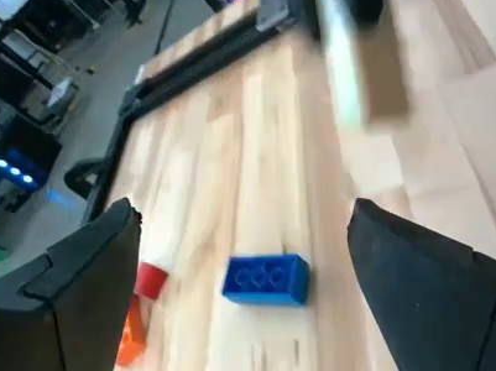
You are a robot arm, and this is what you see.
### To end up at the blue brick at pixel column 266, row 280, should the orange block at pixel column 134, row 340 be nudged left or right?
Right

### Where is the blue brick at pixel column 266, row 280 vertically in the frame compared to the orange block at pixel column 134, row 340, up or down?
Up

